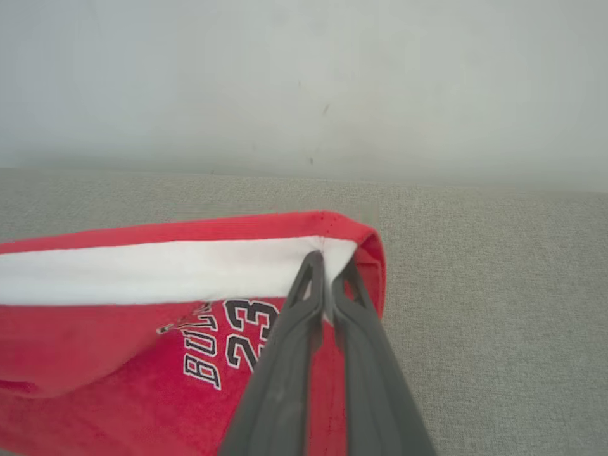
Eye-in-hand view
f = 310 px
- Does the point at (x=541, y=379) appear deeper in the image than the pale wall seen at (x=339, y=82)? (yes/no)
- no
- Does the point at (x=469, y=275) appear deeper in the image than the point at (x=62, y=35)? (yes/no)
- no
- Does the point at (x=447, y=304) appear deeper in the image than the point at (x=401, y=89)? (yes/no)
- no
